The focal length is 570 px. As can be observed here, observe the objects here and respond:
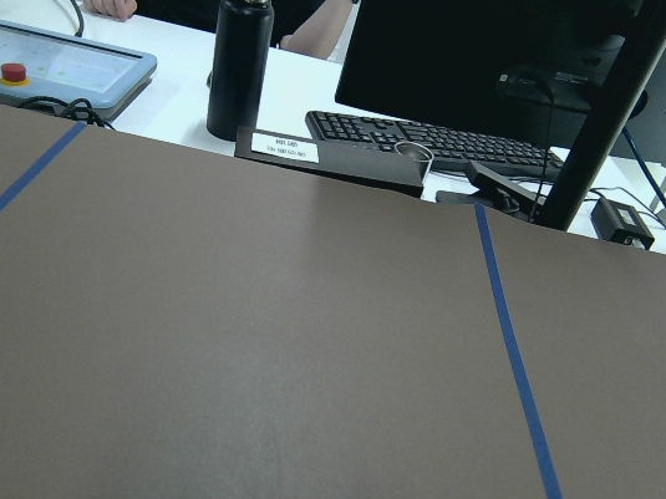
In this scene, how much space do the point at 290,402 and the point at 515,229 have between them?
0.332 metres

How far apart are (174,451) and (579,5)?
1.897 ft

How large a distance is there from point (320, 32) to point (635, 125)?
79.3 cm

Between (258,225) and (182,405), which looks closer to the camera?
(182,405)

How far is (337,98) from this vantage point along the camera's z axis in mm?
651

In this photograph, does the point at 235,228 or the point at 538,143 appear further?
the point at 538,143

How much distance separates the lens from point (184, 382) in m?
0.337

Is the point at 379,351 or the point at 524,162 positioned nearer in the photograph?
the point at 379,351

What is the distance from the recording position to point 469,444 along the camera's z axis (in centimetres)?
34.9

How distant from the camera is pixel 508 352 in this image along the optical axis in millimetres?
424

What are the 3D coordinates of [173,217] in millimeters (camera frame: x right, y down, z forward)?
(-129, -26, 463)

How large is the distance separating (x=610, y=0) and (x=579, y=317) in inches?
13.63

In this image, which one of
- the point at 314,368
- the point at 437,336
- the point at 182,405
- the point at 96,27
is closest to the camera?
the point at 182,405

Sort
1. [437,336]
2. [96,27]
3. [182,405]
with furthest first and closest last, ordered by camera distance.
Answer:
[96,27] → [437,336] → [182,405]

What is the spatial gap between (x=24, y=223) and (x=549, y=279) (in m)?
0.434

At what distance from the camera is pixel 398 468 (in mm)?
324

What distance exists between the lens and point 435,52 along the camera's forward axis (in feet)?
2.037

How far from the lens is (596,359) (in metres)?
0.442

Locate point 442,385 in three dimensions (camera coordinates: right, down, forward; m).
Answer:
(0.073, 0.091, 0.383)

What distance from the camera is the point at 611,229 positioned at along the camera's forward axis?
79.8cm

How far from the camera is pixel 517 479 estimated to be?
0.336 meters

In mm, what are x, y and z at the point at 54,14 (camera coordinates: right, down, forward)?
(-508, -429, 1044)

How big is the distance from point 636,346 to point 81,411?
1.359 ft
